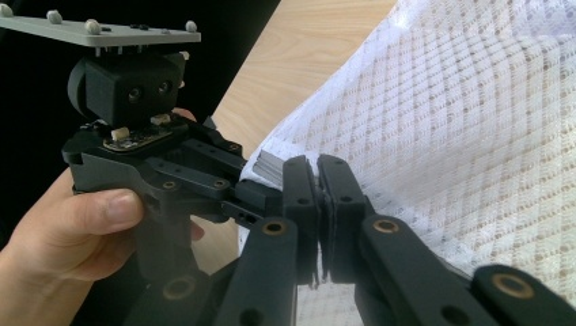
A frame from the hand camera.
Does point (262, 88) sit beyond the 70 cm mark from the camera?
Nope

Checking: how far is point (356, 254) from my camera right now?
~7.6 cm

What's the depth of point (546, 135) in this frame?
~12.1 cm

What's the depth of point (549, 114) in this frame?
~12.2 cm

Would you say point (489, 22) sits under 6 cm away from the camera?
Nope

